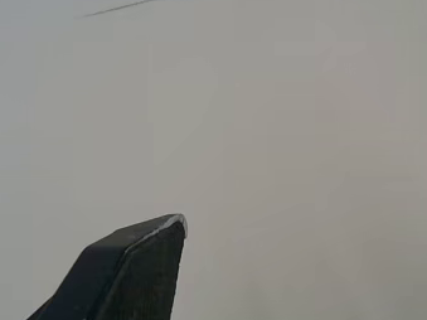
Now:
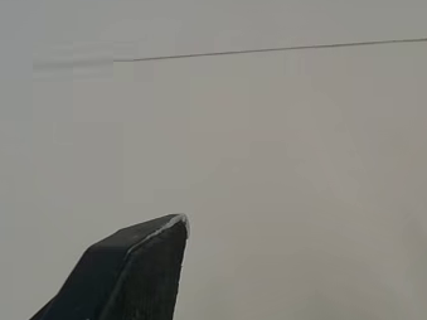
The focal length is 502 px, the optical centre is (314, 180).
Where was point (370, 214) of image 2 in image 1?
[416, 103]
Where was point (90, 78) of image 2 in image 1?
[135, 15]
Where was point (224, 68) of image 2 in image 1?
out of view
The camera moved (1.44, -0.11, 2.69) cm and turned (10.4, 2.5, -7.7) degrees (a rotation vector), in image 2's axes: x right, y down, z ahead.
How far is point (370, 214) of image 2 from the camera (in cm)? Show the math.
In image 1: (416, 103)
Lens distortion: small
Corrected for the turn = (416, 103) rotated by (-10.4, -2.5, 7.7) degrees = (396, 207)
Disparity in x = 396 - 370 = 26 px
Pixels from centre = 396 - 314 = 82 px
Depth = (focal length · move right - pixels from centre · move ahead) / disparity = (502 · 1.44 - 82 · 2.69) / 26 = (722.88 - 220.58) / 26 = 502.3 / 26 = 19.3 cm
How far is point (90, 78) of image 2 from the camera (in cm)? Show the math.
In image 1: (135, 15)
Lens distortion: small
Corrected for the turn = (135, 15) rotated by (-10.4, -2.5, 7.7) degrees = (136, 86)
Disparity in x = 136 - 90 = 46 px
Pixels from centre = 136 - 314 = -178 px
Depth = (focal length · move right - pixels from centre · move ahead) / disparity = (502 · 1.44 - (-178) · 2.69) / 46 = (722.88 - (-478.82)) / 46 = 1201.7 / 46 = 26.1 cm
